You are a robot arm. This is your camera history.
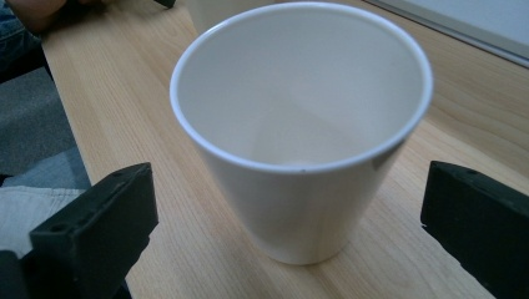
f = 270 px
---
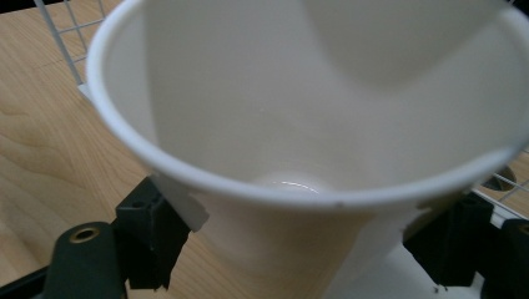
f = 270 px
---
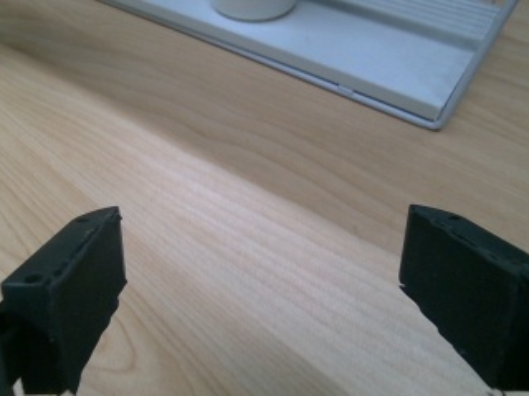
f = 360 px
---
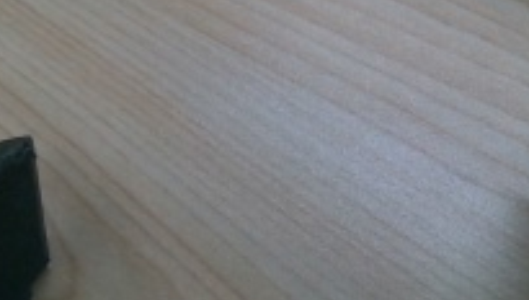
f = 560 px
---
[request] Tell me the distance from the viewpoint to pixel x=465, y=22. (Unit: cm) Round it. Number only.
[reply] 12
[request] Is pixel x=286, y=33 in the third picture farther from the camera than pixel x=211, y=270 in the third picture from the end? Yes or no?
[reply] yes
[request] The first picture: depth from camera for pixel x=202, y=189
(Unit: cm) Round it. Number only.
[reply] 18
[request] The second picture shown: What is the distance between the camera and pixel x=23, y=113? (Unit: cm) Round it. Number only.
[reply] 24
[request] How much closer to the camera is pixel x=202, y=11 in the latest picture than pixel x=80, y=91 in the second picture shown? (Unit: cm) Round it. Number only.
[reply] 15
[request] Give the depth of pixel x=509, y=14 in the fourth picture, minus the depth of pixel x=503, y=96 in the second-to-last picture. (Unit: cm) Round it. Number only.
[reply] -12
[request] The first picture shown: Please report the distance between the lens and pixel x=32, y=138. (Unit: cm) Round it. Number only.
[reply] 103
